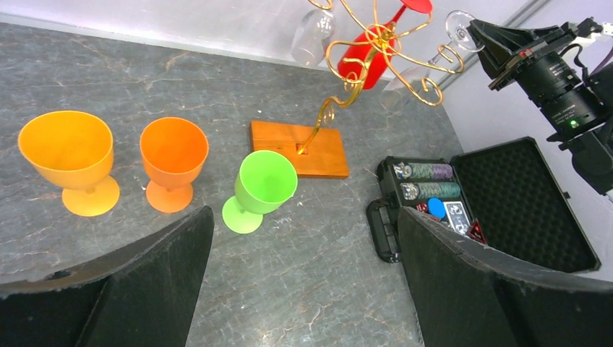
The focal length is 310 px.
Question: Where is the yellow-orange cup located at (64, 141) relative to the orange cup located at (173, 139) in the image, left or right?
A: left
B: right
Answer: A

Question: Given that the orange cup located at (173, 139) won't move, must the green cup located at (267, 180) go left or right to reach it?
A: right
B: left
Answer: B

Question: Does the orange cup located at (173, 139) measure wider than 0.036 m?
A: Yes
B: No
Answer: A

